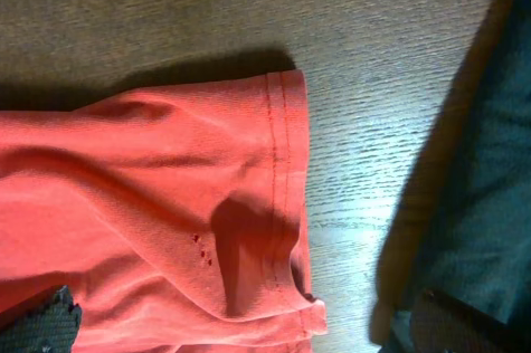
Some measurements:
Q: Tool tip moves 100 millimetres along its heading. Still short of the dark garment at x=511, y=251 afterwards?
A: no
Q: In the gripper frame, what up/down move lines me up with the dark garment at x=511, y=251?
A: down 0.031 metres
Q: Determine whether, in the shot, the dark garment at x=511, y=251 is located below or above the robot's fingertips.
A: above
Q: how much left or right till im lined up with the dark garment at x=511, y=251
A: right 0.123 metres
